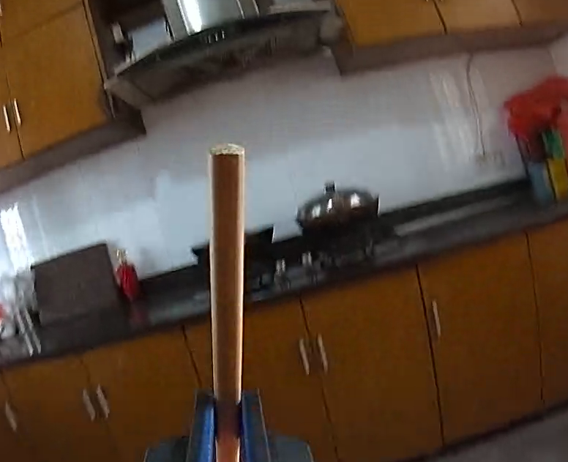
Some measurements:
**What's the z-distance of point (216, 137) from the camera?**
Point (216, 137) lies at roughly 1.948 meters from the camera.

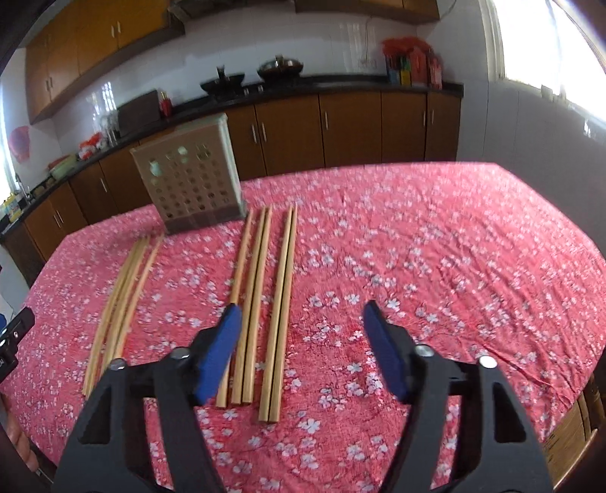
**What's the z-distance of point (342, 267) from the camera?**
Point (342, 267) lies at roughly 0.236 meters from the camera.

